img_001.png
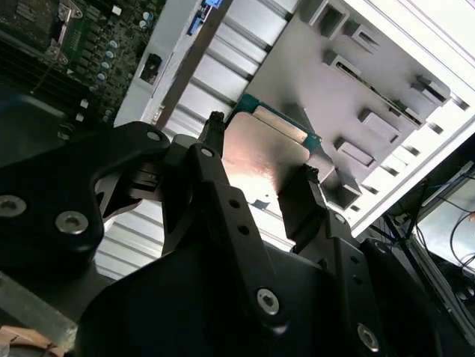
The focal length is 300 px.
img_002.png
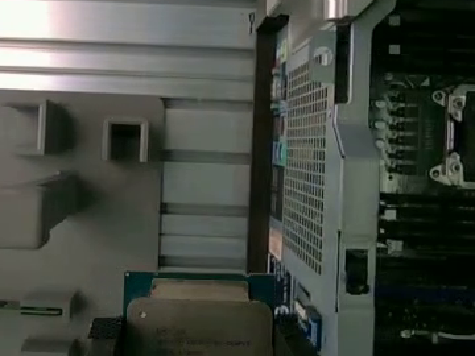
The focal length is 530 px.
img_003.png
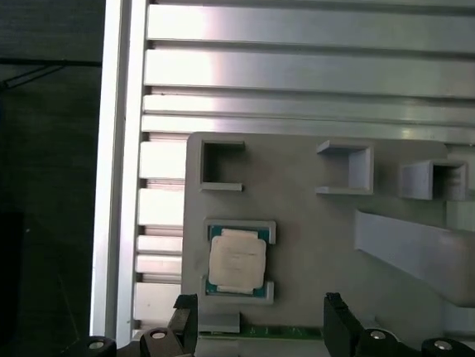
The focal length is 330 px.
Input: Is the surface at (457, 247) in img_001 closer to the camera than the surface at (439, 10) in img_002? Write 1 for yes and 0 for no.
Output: 0
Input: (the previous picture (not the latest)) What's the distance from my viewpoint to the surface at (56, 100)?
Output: 37.5 cm
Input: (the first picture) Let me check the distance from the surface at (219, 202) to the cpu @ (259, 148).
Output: 6.7 cm
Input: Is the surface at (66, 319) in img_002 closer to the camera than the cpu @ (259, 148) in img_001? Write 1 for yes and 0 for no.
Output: 0
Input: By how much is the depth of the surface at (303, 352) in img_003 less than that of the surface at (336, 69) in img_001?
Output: 8.3 cm
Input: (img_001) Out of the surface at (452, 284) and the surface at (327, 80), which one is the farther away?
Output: the surface at (452, 284)
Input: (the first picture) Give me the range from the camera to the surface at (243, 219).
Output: 8.2 cm
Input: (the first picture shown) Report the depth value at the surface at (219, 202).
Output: 8.4 cm
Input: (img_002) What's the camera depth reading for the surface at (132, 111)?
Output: 38.2 cm
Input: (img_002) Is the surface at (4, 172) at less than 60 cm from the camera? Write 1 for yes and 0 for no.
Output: 1
